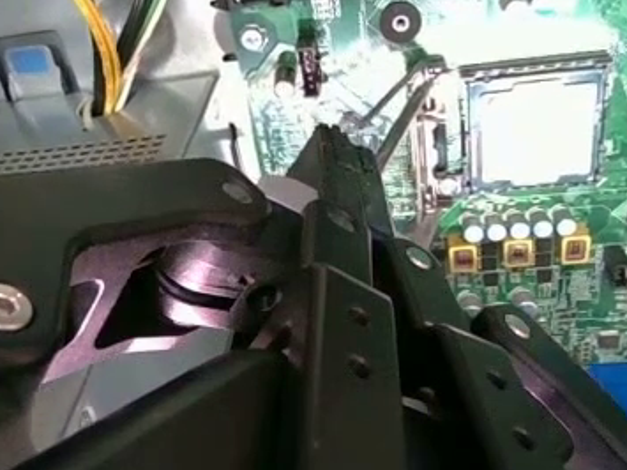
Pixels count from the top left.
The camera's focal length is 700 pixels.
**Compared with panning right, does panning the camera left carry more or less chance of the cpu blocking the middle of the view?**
less

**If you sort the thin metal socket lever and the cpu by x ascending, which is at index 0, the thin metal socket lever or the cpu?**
the thin metal socket lever

